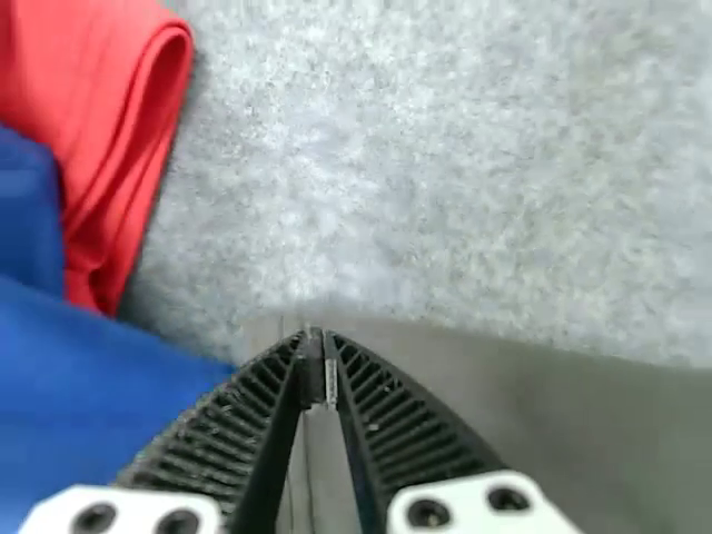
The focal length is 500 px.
Taking depth into account, the spot at (702, 60) and the spot at (35, 53) are 0.193 m apart.
Going straight from the spot at (79, 504) to the spot at (235, 96) covers 0.113 m.
For the spot at (79, 504) versus the spot at (114, 261), the deeper object is the spot at (114, 261).
